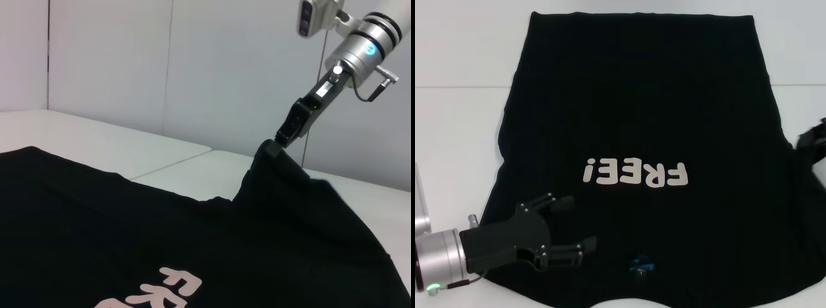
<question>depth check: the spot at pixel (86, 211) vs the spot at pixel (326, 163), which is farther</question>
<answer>the spot at pixel (326, 163)</answer>
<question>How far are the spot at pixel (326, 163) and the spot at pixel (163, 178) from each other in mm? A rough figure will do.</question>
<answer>379 millimeters</answer>
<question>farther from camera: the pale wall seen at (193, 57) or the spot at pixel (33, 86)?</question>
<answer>the spot at pixel (33, 86)</answer>
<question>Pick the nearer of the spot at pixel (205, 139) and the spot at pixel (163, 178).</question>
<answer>the spot at pixel (163, 178)</answer>
